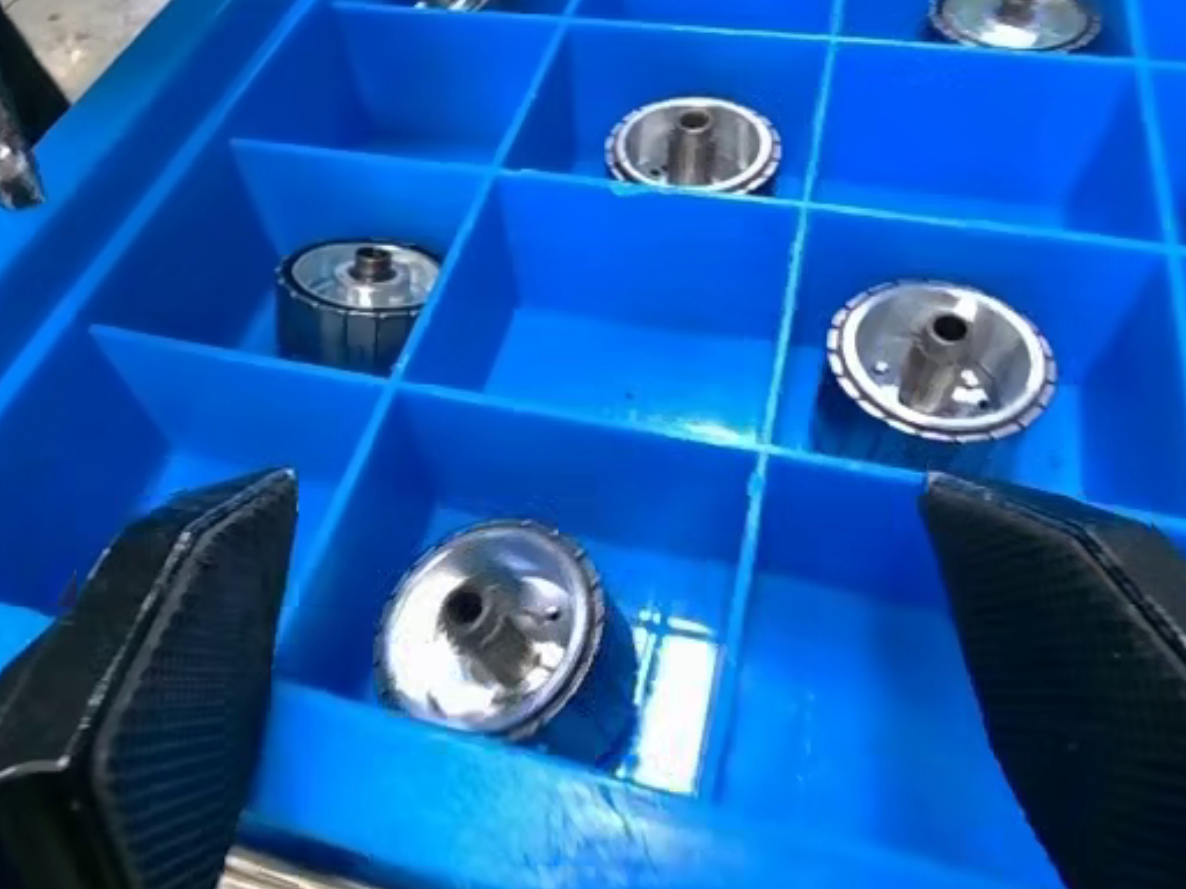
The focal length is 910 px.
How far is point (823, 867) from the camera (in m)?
0.078
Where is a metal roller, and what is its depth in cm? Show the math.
Pixel: (941, 373)
Edges: (828, 360), (1053, 394)
Size in pixels = sqrt((1053 - 828)^2 + (394 - 360)^2) = 228 px
Physical size: about 3.2 cm
Depth = focal length * physical size / size in pixels = 910 * 3.2 / 228 = 12.8 cm
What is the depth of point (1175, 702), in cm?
6.2
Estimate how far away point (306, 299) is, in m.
0.155
